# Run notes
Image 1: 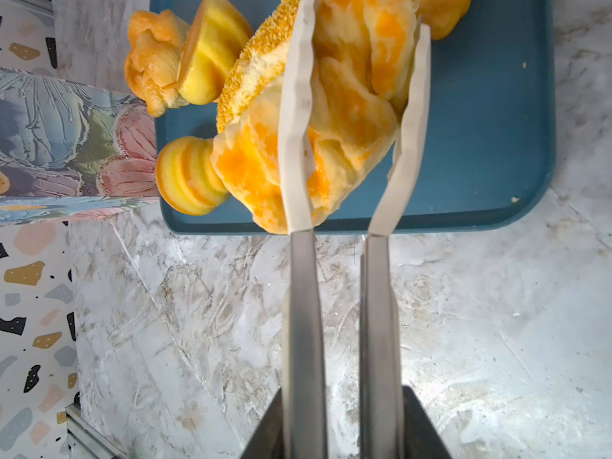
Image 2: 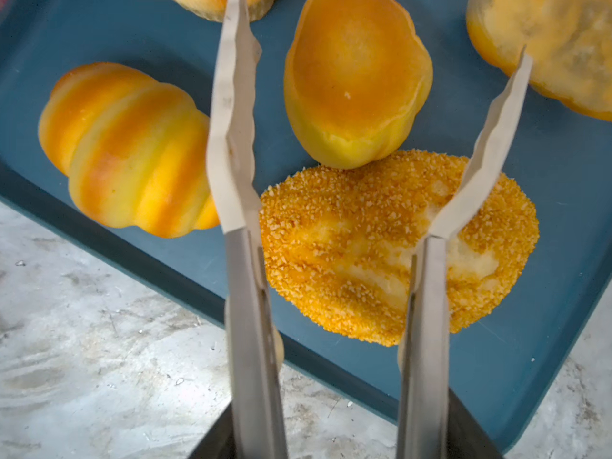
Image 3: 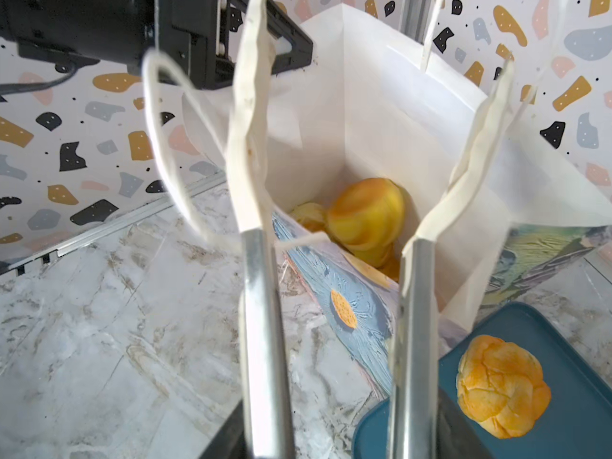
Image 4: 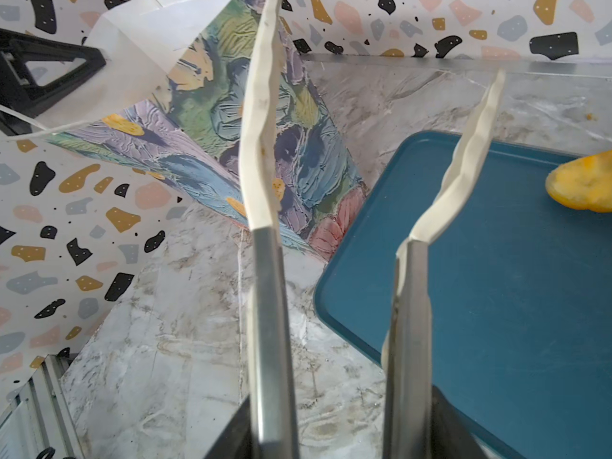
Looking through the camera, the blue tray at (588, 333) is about 0.237m away.
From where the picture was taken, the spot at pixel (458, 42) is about 0.459m away.
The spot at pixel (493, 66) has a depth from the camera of 0.422m.
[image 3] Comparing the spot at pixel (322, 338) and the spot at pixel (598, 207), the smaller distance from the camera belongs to the spot at pixel (598, 207).
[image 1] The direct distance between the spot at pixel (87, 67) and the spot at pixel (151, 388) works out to 0.465m.
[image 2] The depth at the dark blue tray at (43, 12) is 0.174m.
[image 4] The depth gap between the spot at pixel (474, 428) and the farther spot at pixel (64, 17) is 0.262m.
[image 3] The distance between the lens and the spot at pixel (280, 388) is 0.068m.
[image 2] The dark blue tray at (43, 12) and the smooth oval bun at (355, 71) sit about 0.159m from each other.
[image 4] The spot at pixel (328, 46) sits 0.652m from the camera.
